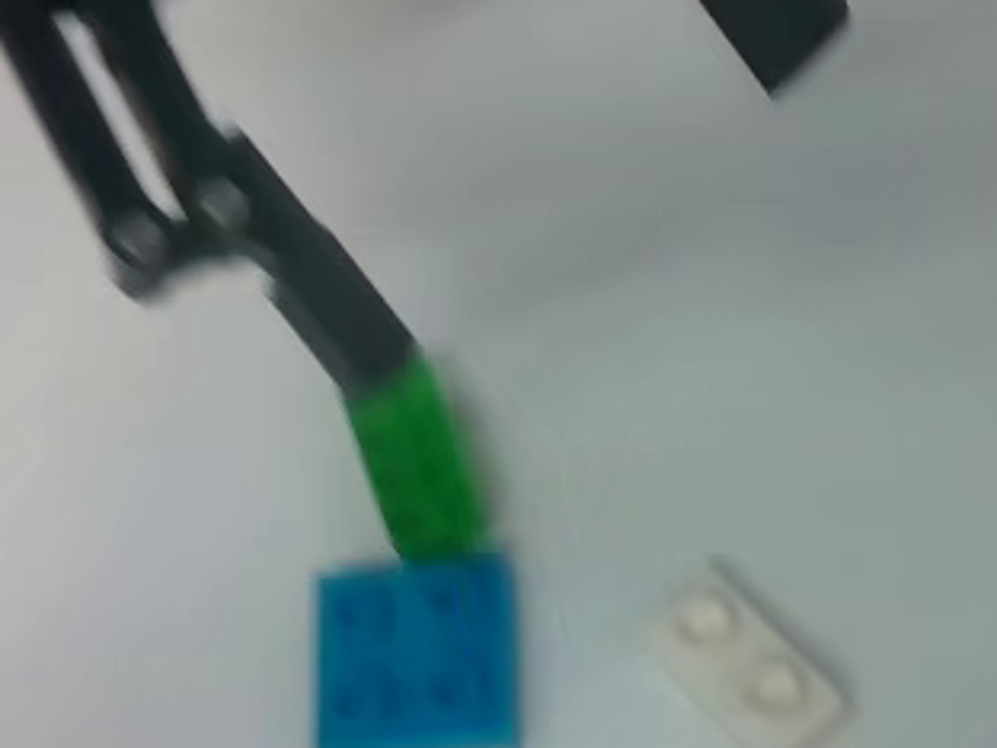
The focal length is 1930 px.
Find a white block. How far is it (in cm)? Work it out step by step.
Location: (746, 676)
Opposite edges: (674, 602), (816, 744)
Apparent size = √((816 - 674)² + (744 - 602)²) = 201 px
Actual size ≈ 3.2 cm
Distance from the camera = focal length · actual size / apparent size = 1930 · 3.2 / 201 = 30.7 cm
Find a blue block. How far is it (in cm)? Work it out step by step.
Location: (413, 637)
Opposite edges: (317, 669), (514, 653)
Apparent size = √((514 - 317)² + (669 - 653)²) = 198 px
Actual size ≈ 3.1 cm
Distance from the camera = focal length · actual size / apparent size = 1930 · 3.1 / 198 = 30.2 cm
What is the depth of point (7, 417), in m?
0.34
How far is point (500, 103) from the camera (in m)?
0.35
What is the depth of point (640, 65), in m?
0.35
